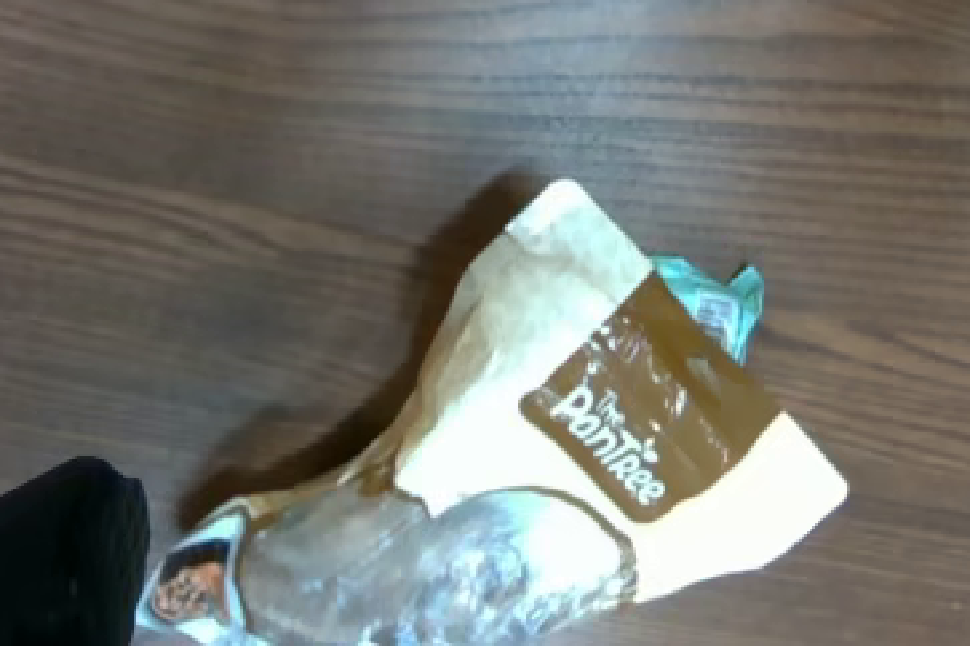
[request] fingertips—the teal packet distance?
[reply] 24.4cm
